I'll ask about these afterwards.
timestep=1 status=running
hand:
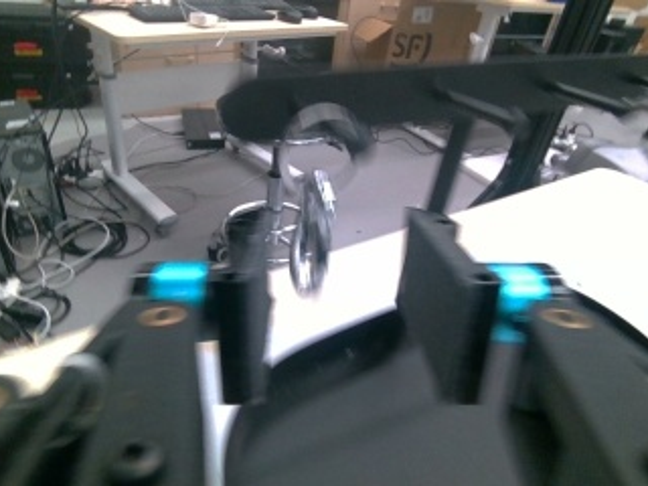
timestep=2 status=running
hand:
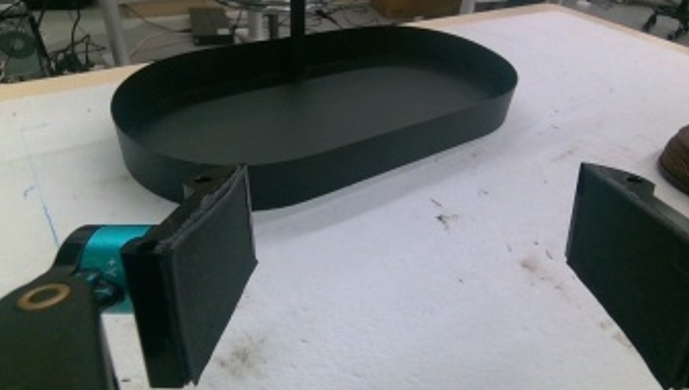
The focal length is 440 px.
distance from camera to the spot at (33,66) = 132.1 cm.
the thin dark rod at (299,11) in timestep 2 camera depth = 33.2 cm.
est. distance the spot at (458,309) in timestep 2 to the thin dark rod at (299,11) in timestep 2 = 24.9 cm.
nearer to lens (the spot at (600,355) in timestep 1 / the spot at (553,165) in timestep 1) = The spot at (600,355) in timestep 1.
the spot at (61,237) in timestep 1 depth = 128.1 cm.
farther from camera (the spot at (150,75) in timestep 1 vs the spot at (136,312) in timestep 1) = The spot at (150,75) in timestep 1.
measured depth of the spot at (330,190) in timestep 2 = 25.2 cm.
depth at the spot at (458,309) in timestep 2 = 19.4 cm.
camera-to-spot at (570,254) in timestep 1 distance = 44.6 cm.
